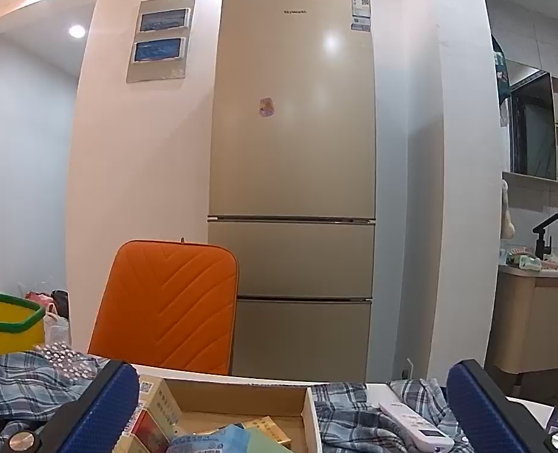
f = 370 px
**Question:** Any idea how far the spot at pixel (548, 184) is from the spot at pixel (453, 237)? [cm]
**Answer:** 91.3

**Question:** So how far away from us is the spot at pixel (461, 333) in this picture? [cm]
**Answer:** 117.3

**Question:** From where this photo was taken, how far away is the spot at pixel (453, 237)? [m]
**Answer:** 1.173

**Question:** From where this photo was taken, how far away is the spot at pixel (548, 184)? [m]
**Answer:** 1.539

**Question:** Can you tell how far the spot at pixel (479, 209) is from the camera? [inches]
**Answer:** 45.8

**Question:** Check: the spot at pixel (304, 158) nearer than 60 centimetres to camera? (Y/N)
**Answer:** N.

